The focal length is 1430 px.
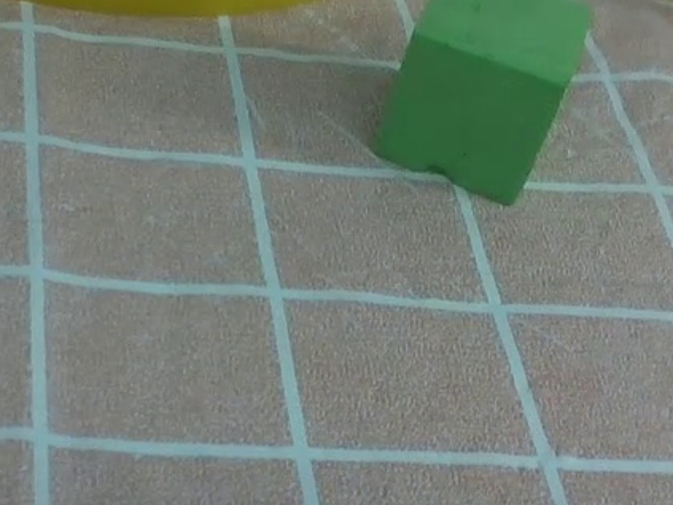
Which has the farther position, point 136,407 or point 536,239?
point 536,239

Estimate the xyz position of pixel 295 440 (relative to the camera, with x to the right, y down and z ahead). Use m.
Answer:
(-0.007, 0.034, 0.261)

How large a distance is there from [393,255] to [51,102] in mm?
82

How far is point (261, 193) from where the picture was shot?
0.309m

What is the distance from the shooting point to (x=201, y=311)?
0.915 feet

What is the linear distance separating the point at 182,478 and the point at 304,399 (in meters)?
0.032

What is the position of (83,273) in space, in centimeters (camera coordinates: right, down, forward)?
(-4.9, 0.4, 27.8)

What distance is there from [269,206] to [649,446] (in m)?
0.091

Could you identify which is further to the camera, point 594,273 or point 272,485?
point 594,273

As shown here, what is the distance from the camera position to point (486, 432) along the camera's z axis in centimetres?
27.5

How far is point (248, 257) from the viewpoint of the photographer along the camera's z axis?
0.963 ft

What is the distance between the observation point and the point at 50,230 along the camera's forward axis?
0.284m

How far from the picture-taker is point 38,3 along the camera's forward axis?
33.8 centimetres

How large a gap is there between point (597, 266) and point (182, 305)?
0.096 m

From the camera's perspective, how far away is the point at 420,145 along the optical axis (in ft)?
1.068

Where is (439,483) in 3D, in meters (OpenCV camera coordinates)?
(0.019, 0.042, 0.263)

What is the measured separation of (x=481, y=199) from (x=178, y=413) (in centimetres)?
10.0

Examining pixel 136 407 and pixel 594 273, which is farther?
pixel 594 273

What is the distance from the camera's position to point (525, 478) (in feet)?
0.885

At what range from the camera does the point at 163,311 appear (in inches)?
10.87

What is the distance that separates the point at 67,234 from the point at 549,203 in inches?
4.42
